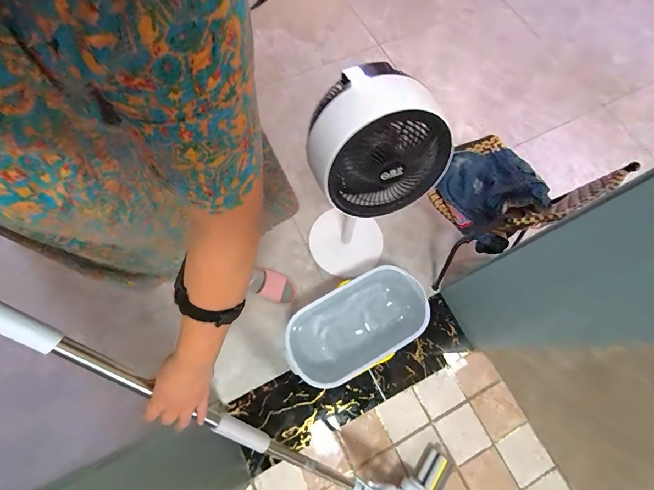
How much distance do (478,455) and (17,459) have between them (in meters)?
1.892

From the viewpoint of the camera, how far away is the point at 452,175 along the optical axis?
0.975 metres

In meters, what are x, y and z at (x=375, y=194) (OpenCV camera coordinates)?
(0.092, -0.096, 0.606)

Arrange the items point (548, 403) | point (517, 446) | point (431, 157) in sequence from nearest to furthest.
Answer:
point (431, 157) < point (548, 403) < point (517, 446)

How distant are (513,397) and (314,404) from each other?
2.263ft

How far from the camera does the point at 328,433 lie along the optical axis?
105.6 centimetres

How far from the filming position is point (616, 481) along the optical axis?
77.8cm

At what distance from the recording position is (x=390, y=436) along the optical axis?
1.070 metres

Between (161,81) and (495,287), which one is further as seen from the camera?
(495,287)

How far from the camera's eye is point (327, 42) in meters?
1.784

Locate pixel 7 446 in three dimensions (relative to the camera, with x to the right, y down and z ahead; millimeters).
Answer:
(-1407, 887, 1417)

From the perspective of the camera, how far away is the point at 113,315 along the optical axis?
3.846ft

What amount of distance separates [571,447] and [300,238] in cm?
104.2

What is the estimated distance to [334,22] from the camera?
1.759 meters

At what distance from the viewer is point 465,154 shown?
0.989 meters

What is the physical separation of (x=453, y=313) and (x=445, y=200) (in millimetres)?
440

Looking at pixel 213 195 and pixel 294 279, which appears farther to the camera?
pixel 294 279

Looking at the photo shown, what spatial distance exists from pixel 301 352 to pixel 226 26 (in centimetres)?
107.7

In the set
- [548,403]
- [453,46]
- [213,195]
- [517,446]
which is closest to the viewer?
[213,195]

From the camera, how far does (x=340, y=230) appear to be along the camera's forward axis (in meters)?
1.258

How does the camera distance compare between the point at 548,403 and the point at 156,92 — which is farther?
the point at 548,403

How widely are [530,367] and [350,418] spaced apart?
573mm

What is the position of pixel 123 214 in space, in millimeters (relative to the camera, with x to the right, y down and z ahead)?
(-250, -37, 396)
